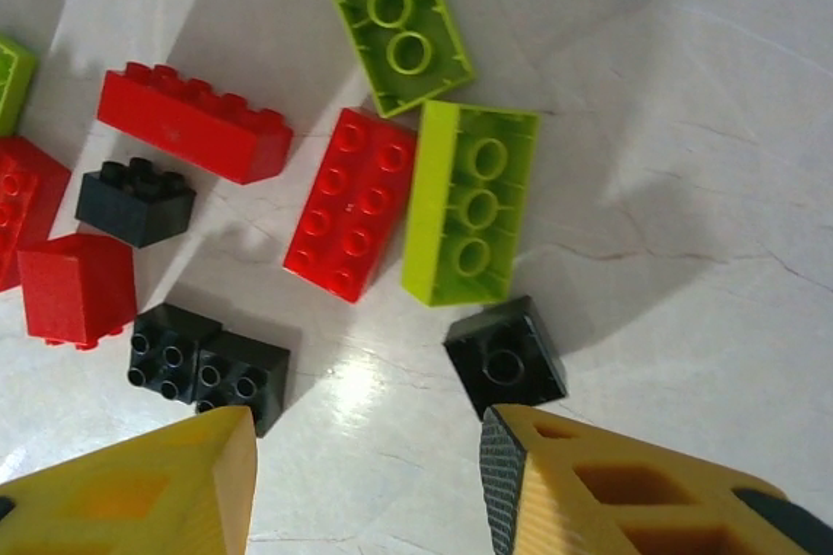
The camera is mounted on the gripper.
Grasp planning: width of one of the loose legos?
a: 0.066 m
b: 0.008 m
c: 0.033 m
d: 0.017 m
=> c
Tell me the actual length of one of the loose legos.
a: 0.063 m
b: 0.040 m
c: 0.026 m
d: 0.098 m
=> a
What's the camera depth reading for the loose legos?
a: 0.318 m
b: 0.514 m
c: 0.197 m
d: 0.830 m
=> c
